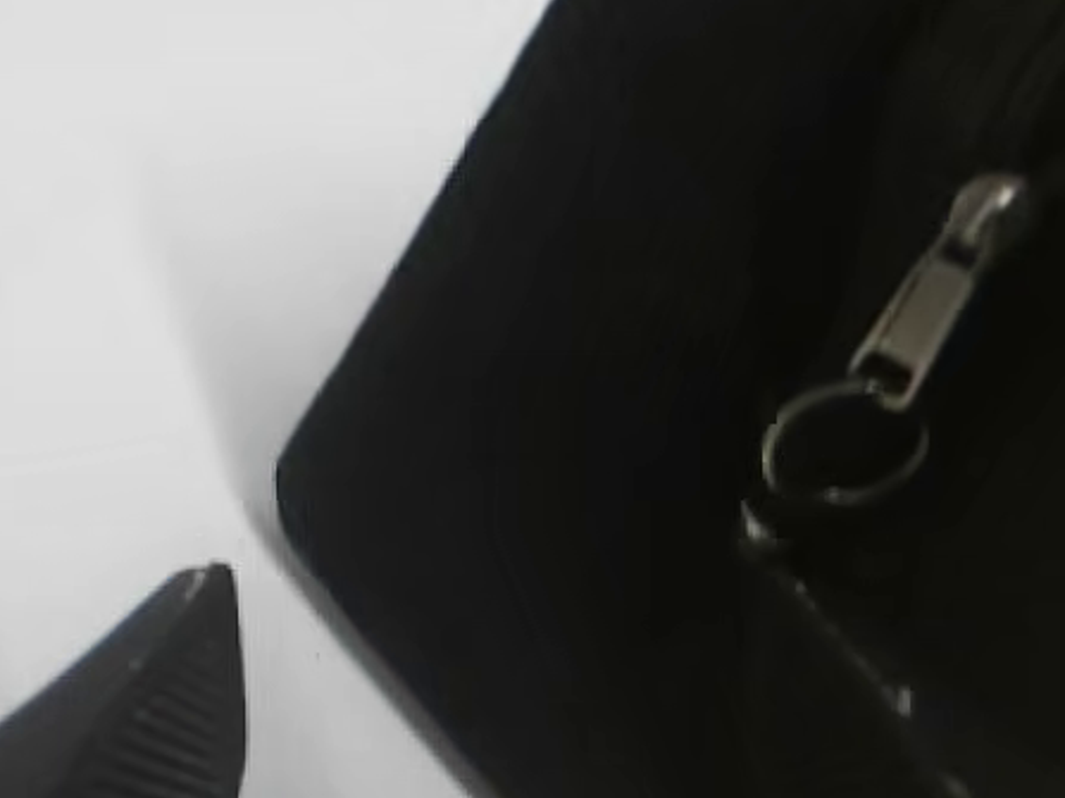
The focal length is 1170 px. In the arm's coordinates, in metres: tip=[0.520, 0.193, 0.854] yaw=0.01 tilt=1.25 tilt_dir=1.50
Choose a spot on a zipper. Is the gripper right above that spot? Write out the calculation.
Zipper: at (901, 351)
Spot straight below the gripper: below the image
Error right in the image ≈ 0.062 m
Error up in the image ≈ 0.065 m
Image right, in the arm's axes = (cos(yaw), sin(yaw)) = (cos(0.01), sin(0.01)) = (1.000, 0.010)
Image up, in the arm's axes = (-sin(yaw), cos(yaw)) = (-0.010, 1.000)
Move = error right × image right + error up × image up = 0.062 × (1.000, 0.010) + 0.065 × (-0.010, 1.000) = (0.061, 0.066) m
Goal = tip + move = (0.520, 0.193) + (0.061, 0.066) = (0.581, 0.259) m
Length of the move = √(0.061² + 0.066²) = 0.090 m
Lined up (within 0.02 m)? 0.090 ≥ 0.02, so no
